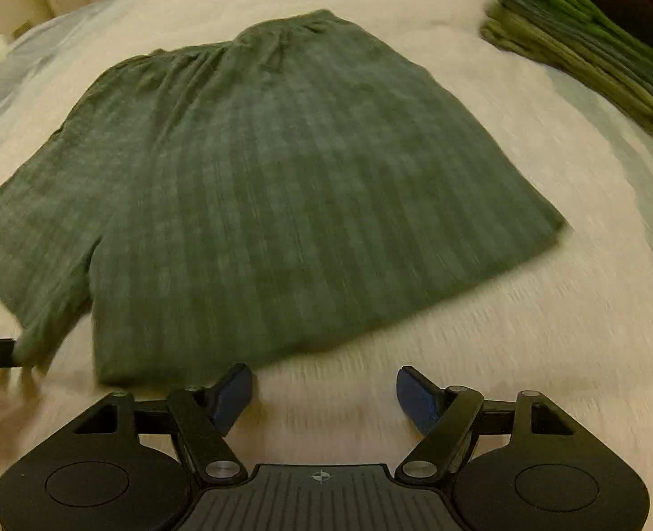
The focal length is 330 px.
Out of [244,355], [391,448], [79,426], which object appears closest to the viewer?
[79,426]

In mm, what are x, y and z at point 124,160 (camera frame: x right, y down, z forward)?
(-158, -86, 218)

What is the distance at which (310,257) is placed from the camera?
165 millimetres

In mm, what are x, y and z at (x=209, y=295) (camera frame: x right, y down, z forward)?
(-59, 15, 158)

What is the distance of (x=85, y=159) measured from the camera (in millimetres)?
239

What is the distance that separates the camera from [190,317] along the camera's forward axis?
0.15 metres

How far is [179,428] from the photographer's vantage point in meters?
0.07

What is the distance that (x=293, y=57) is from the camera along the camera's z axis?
27.9cm

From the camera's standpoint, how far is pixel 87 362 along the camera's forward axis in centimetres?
14.8

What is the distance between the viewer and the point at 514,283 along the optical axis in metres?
0.15

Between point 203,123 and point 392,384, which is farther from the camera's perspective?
point 203,123

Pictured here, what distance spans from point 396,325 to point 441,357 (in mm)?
26

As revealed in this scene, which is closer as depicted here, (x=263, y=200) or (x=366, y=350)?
(x=366, y=350)

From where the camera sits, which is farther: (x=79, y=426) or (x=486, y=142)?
(x=486, y=142)

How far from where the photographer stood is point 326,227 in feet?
0.56

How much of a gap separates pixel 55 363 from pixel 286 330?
15.5 cm

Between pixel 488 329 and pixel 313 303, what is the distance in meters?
0.09

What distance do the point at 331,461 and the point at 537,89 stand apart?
14.41 inches

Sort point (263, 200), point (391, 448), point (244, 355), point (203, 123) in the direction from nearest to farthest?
point (391, 448)
point (244, 355)
point (263, 200)
point (203, 123)

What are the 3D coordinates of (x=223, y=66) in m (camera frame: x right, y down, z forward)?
(-0.101, -0.204, 0.280)

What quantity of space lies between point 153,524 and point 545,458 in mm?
76

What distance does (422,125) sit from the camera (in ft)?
0.68

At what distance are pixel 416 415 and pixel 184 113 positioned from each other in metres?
0.27
